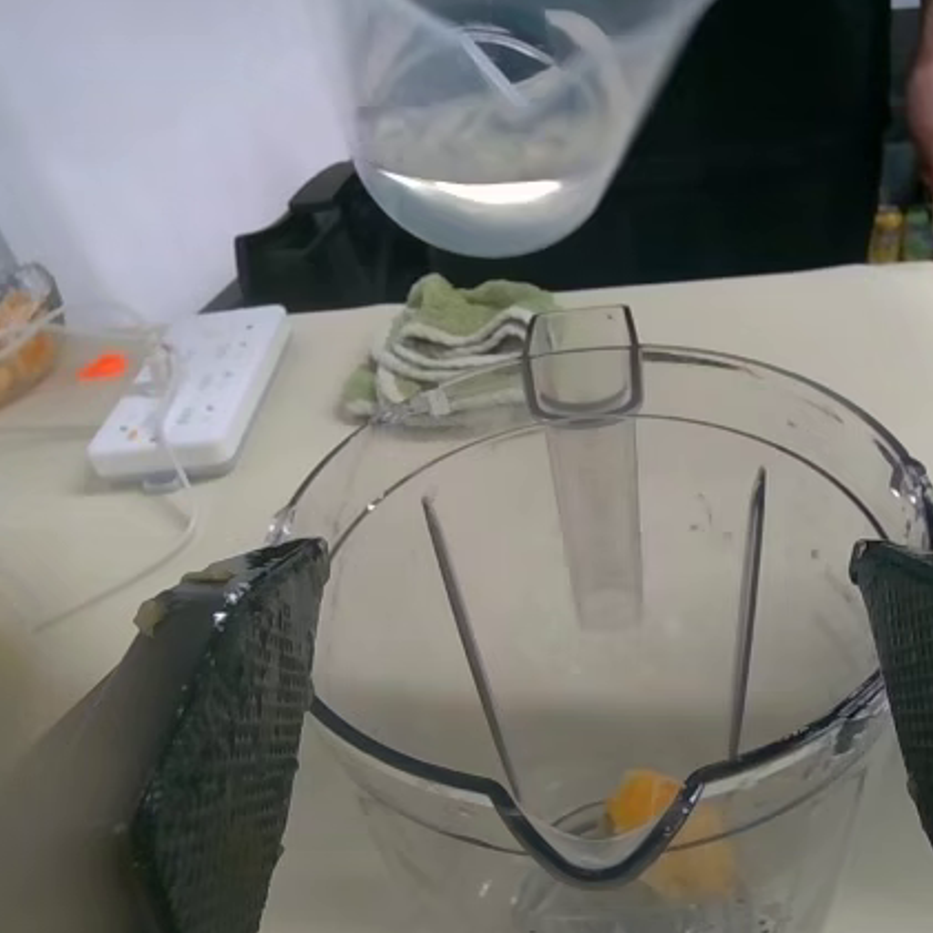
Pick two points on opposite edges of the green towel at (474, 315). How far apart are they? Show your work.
Real span ≈ 13.7 cm
Endpoints: (365, 361), (539, 289)
Apparent span = √((539 − 365)² + (361 − 289)²) = 188 px
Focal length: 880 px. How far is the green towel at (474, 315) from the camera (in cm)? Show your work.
Distance from the camera = focal length × real span ÷ apparent span = 880 × 13.7 ÷ 188 = 64.1 cm
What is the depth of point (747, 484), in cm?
21.4
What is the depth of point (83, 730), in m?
0.062
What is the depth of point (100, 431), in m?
0.542
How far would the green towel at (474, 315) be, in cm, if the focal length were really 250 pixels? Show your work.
Distance from the camera = focal length × real span ÷ apparent span = 250 × 13.7 ÷ 188 = 18.2 cm
